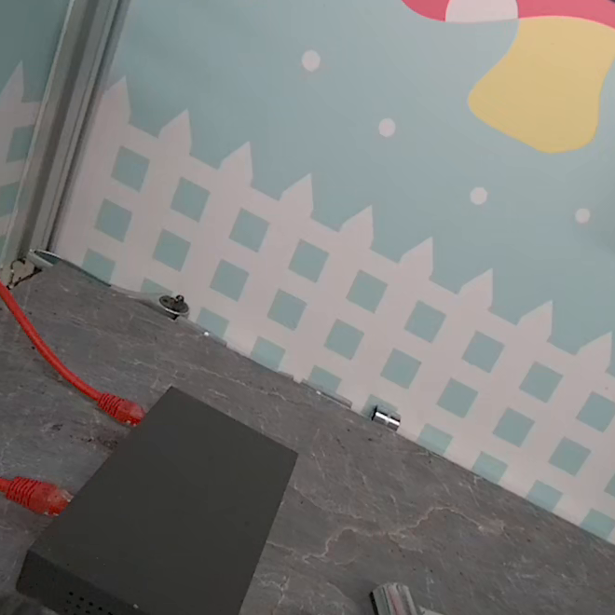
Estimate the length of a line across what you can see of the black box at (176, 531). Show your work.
True size ≈ 9.8 cm
Edge pixels: (85, 484), (253, 572)
Size in pixels = √((253 - 85)² + (572 - 484)²) = 190 px
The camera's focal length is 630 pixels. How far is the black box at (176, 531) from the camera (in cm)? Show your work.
Depth = focal length · true size / size in pixels = 630 · 9.8 / 190 = 32.5 cm
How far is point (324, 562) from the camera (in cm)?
39.3
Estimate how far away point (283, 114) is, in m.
0.538
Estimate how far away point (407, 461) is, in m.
0.530
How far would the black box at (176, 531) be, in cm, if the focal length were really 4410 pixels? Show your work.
Depth = focal length · true size / size in pixels = 4410 · 9.8 / 190 = 227.5 cm
